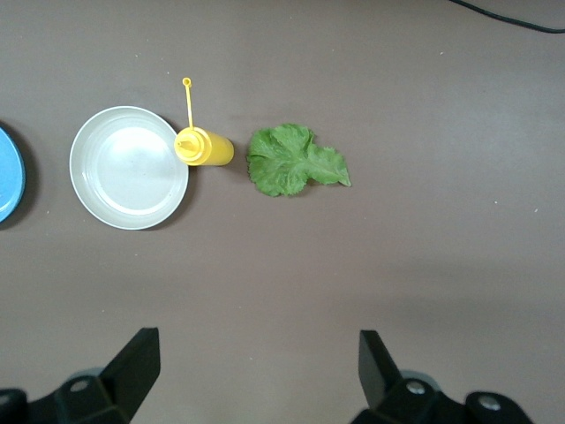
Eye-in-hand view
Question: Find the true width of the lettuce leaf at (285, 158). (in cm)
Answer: 14.2 cm

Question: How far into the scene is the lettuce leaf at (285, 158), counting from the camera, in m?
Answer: 0.546 m

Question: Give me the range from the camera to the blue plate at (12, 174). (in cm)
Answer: 57.2 cm

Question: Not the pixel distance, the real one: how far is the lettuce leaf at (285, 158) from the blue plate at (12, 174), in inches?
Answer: 18.2 in

